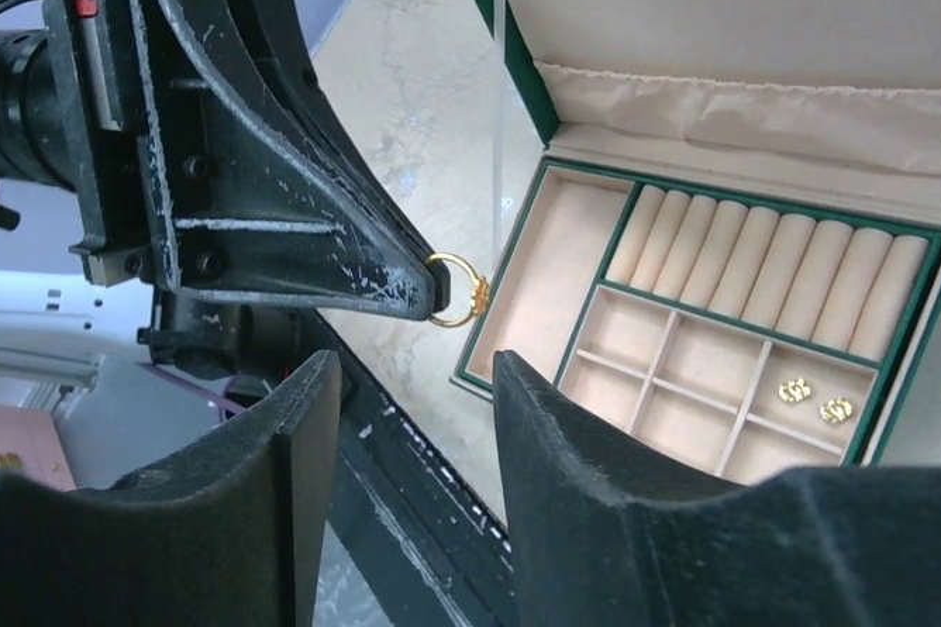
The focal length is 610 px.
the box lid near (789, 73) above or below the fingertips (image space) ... above
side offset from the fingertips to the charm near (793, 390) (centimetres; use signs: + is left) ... -18.9
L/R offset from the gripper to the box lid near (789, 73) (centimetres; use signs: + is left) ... -17.0
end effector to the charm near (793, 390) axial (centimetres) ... 7.2
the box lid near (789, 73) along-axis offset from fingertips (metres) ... 0.171
